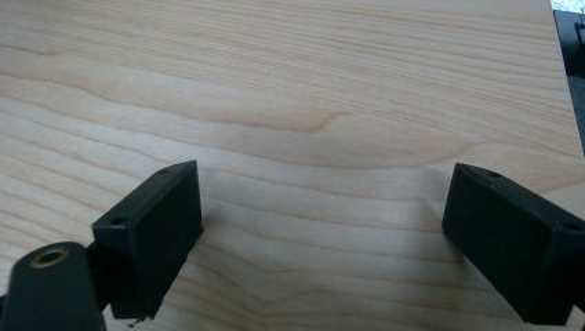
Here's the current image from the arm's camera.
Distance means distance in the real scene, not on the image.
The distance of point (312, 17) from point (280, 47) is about 2.7 centimeters.
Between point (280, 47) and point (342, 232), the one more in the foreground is point (342, 232).
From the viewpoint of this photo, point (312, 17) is 15.0 centimeters away.
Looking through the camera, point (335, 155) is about 11.3 centimeters away.
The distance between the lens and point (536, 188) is 10.7 centimeters.
